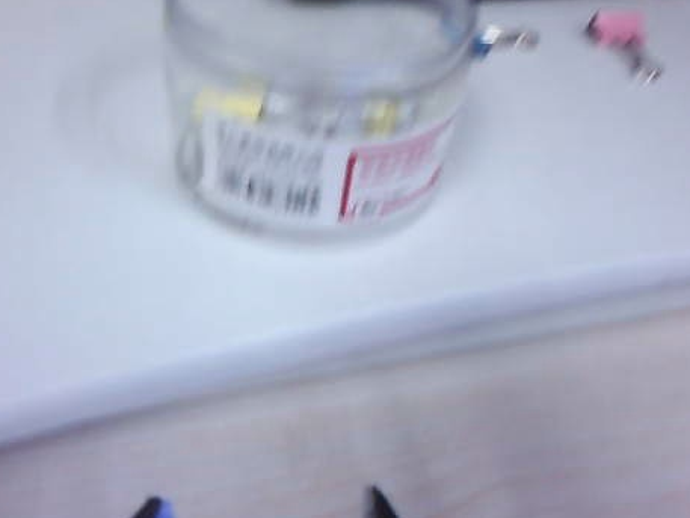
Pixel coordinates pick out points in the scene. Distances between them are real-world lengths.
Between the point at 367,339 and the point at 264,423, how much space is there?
0.06 meters

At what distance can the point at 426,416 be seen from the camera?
25.4cm

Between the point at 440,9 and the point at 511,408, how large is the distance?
148 mm

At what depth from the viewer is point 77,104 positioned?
26.6cm

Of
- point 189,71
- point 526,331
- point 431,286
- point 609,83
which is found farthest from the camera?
point 609,83

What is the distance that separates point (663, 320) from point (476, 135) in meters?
0.12

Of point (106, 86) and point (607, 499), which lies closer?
point (607, 499)

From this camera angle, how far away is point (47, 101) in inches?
10.43

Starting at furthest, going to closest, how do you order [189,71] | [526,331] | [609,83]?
[609,83]
[526,331]
[189,71]

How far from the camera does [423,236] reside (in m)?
0.24

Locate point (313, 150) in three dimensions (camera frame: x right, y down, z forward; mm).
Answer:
(-9, -31, 197)

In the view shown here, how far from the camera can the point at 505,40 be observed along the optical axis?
13.55 inches

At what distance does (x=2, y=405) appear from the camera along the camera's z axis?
17.4 cm

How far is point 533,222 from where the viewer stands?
249mm

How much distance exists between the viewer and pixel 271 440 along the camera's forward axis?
0.24m

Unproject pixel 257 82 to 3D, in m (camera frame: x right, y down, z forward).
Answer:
(-0.024, -0.048, 0.186)

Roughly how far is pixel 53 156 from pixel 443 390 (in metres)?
0.17

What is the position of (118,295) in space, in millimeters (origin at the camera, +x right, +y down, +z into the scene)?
(-67, 11, 203)

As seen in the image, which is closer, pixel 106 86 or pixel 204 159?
pixel 204 159

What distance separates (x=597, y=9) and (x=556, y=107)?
11.4 cm

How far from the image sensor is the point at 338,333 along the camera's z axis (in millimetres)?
207

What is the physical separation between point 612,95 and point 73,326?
25.3 cm

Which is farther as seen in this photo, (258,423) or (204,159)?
(258,423)
